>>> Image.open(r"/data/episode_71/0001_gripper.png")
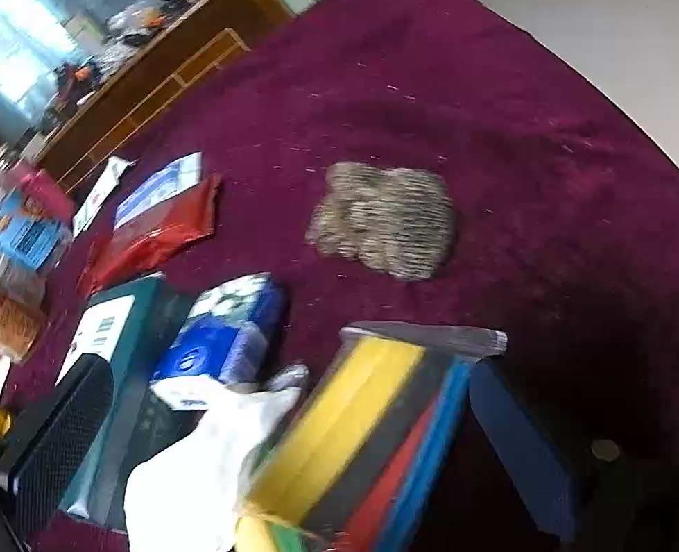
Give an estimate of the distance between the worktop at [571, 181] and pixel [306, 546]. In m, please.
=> 0.177 m
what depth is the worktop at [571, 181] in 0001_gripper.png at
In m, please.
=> 0.168 m
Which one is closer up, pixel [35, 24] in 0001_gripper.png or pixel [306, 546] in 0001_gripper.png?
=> pixel [306, 546] in 0001_gripper.png
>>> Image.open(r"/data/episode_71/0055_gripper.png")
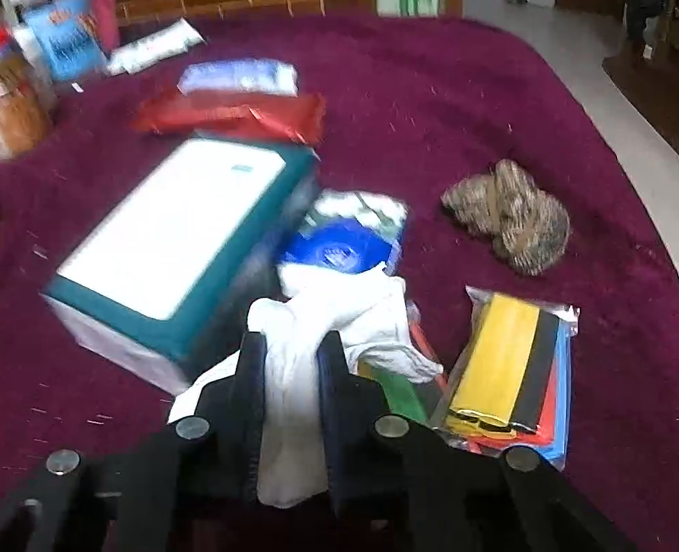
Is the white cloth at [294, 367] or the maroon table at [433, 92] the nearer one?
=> the white cloth
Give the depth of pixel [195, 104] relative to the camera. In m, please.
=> 0.347 m
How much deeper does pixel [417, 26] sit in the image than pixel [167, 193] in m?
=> 0.321 m
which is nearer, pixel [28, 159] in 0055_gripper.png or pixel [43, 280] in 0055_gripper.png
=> pixel [43, 280] in 0055_gripper.png
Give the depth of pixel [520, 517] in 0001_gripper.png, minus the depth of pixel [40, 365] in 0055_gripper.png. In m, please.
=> -0.082 m
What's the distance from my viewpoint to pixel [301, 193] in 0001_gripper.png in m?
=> 0.288 m
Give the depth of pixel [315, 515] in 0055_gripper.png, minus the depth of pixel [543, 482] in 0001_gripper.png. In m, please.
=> 0.086 m
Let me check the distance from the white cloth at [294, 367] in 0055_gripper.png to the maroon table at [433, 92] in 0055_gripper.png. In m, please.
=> 0.369 m
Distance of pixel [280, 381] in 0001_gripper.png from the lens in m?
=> 0.203 m
